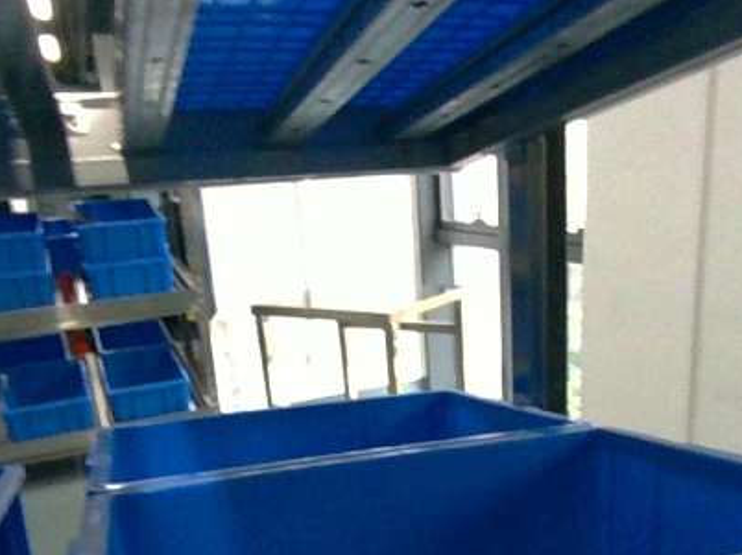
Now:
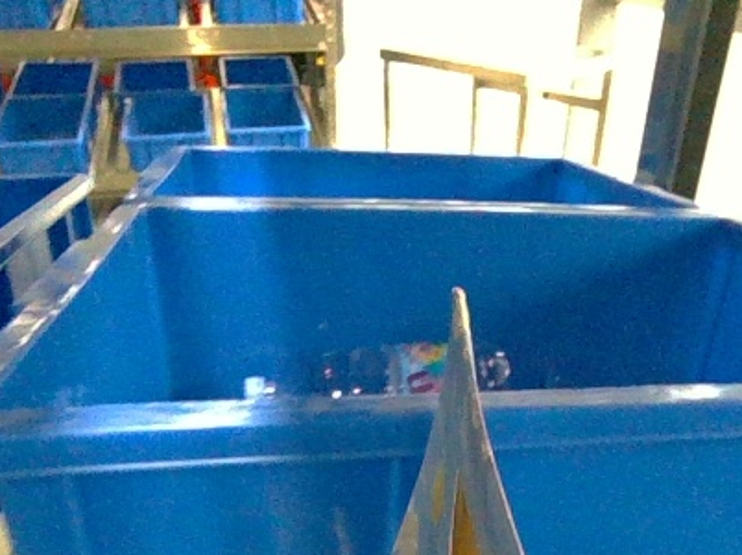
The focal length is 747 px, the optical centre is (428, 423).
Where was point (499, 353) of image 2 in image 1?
out of view
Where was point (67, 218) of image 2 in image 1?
[11, 512]
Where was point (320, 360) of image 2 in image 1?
out of view
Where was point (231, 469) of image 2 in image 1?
out of view
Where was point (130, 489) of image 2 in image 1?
out of view
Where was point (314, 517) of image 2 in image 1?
out of view
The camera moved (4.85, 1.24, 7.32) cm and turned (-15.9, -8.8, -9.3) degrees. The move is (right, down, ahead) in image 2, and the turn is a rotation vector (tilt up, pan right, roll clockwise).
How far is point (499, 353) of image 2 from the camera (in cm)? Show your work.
Same point in image 1: out of view, so can't triangulate
Depth by eye ≈ 61.1 cm
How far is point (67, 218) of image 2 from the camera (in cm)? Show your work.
Same point in image 1: (11, 512)
Lens distortion: small
Without the rotation = (11, 512) rotated by (15.9, 8.8, 9.3) degrees = (153, 248)
Disparity in x = 153 − 67 = 86 px
Pixels from centre = 153 − 428 = -275 px
Depth = (focal length × move right − pixels from centre × move ahead) ÷ disparity = (747 × 4.85 − (-275) × 7.32) ÷ 86 = (3622.95 − (-2013)) ÷ 86 = 5635.95 ÷ 86 = 65.5 cm
